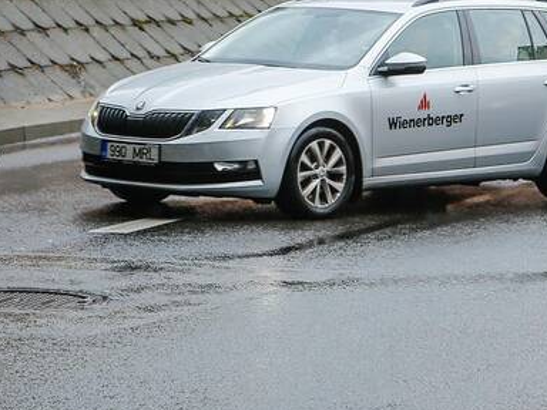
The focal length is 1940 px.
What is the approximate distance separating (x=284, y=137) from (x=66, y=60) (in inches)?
302

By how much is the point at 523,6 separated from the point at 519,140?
3.88 ft

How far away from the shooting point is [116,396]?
25.7 ft

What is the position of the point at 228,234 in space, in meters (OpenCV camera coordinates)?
(-0.29, 0.19, 12.73)

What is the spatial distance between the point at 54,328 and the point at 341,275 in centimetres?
229

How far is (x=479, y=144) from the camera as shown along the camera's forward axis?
14.4 metres

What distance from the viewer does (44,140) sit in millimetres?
18183

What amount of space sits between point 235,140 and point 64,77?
7397 millimetres

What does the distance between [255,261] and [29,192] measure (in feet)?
11.9

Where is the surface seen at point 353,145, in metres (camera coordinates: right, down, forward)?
(0.56, -0.42, 13.70)

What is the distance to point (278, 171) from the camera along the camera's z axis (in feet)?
43.3

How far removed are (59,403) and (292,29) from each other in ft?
24.0

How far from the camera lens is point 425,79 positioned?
14.2 m

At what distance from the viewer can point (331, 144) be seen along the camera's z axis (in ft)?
44.5

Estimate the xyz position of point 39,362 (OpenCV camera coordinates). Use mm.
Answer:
(-1029, 691, 8523)

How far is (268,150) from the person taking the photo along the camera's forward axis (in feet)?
43.0

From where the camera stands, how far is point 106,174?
13.5 meters

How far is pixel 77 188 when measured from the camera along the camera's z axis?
1496 cm
